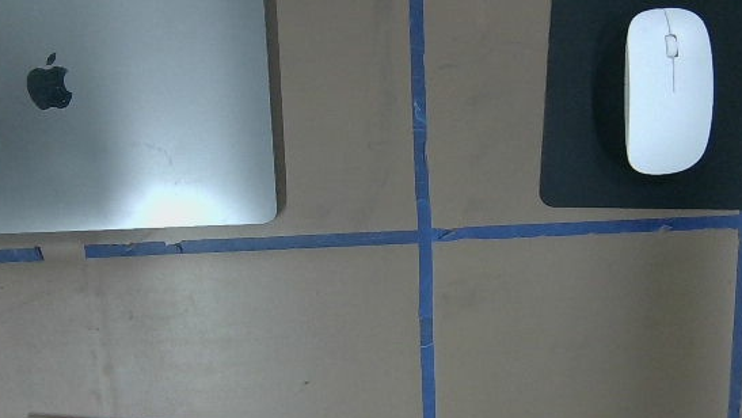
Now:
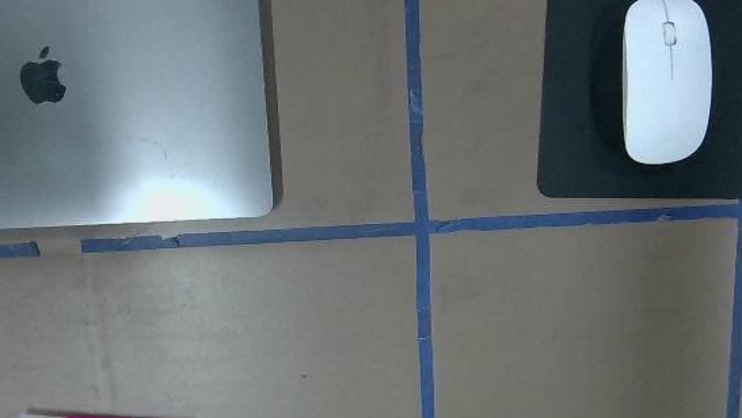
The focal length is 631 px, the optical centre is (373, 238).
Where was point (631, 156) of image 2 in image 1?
[633, 167]
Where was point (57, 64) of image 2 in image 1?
[64, 70]
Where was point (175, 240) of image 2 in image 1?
[178, 246]
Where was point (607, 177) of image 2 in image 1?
[608, 187]
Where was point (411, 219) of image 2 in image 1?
[414, 227]
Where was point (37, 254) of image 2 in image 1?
[40, 259]
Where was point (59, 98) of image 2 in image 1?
[65, 104]
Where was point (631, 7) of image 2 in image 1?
[633, 19]
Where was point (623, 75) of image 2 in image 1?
[625, 86]
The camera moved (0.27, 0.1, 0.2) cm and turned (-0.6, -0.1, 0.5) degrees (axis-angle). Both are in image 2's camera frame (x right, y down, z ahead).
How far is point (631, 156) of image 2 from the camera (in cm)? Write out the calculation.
Match in image 1: (633, 167)
Lens distortion: small
Corrected for the turn = (633, 167) rotated by (0.6, 0.1, -0.5) degrees = (634, 158)
Parallax in x = 634 − 631 = 3 px, too small to triangulate
Estimated depth ≈ 44.1 cm
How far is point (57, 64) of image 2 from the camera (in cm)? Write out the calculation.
Match in image 1: (64, 70)
Lens distortion: small
Corrected for the turn = (64, 70) rotated by (0.6, 0.1, -0.5) degrees = (63, 66)
Parallax in x = 63 − 57 = 6 px, too small to triangulate
Estimated depth ≈ 43.3 cm
